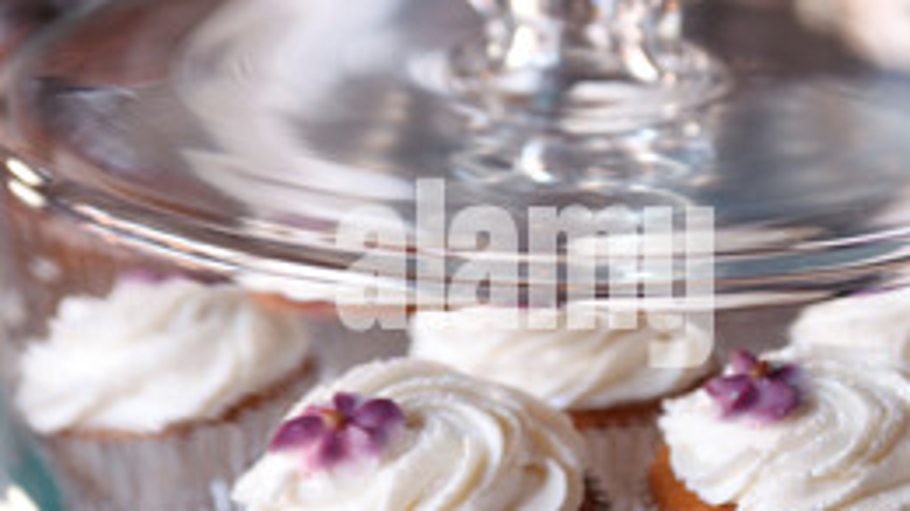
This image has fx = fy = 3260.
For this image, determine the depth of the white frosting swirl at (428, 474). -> 25.0 inches
